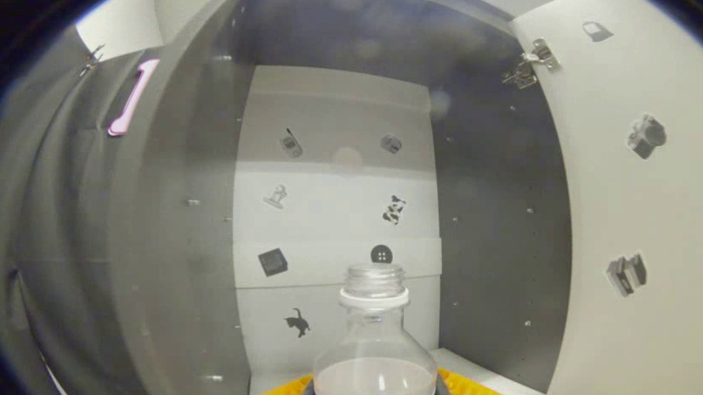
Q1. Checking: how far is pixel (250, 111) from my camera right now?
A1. 47.2 centimetres

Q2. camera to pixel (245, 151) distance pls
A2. 45.3 centimetres

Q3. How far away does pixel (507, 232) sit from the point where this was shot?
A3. 34.5 centimetres

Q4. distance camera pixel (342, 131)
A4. 51.2 centimetres

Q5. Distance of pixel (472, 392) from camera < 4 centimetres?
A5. No

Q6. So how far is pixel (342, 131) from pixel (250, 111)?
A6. 18.4 centimetres

